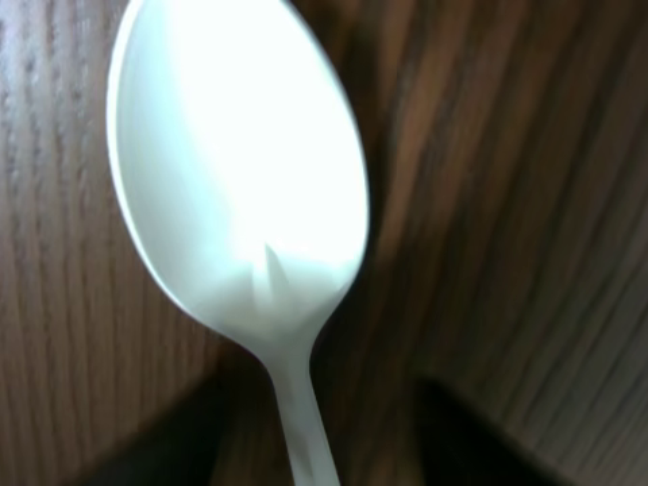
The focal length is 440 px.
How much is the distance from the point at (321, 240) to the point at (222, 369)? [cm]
about 3.9 cm
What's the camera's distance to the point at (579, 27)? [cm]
about 7.8 cm
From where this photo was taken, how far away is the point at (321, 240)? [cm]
about 7.9 cm
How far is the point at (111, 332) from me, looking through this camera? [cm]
about 8.9 cm
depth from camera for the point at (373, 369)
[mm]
about 104 mm
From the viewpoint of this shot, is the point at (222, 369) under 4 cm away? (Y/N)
N
